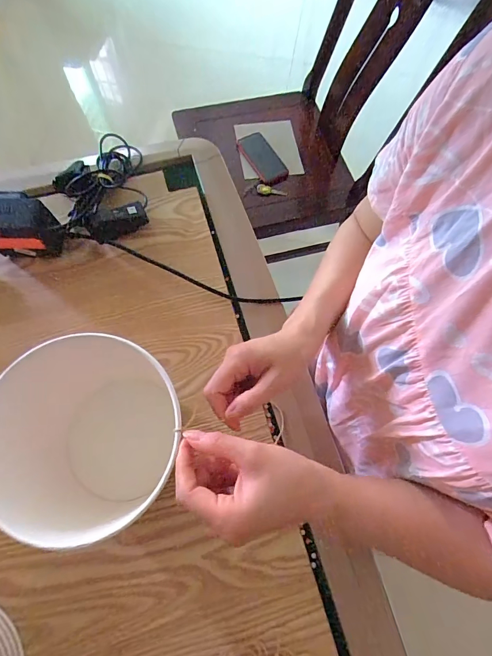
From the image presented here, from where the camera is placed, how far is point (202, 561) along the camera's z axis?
0.378 meters

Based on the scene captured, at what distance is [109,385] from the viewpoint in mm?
410

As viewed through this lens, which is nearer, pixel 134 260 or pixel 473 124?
pixel 473 124

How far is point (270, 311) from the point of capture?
48.3 cm

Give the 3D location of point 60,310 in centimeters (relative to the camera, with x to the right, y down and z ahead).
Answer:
(-24.4, -2.3, 46.7)

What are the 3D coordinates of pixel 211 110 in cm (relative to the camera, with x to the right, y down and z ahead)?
(-10.2, -63.9, 103.7)

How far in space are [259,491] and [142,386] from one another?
22.3 centimetres

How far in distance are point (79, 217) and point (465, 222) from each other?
0.429 m

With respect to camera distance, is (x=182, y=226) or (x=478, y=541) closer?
(x=478, y=541)

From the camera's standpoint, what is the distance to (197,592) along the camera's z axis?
1.209 ft

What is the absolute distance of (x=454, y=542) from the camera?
312mm

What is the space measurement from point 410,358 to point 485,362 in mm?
59

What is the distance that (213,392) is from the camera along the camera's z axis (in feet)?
1.024

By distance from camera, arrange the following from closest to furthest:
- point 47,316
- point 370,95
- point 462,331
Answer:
point 462,331 < point 47,316 < point 370,95

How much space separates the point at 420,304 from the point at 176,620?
1.243ft

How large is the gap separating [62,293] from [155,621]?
38.8 centimetres

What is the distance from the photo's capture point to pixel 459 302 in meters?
0.267

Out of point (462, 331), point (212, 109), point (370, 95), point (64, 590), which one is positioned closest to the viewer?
point (462, 331)

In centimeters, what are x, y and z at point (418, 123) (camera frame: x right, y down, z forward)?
(13.3, -15.8, 27.4)

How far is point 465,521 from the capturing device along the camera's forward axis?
1.031 ft

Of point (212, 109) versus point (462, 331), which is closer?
point (462, 331)

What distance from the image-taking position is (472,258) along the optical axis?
0.253 m

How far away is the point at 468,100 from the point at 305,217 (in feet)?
2.508
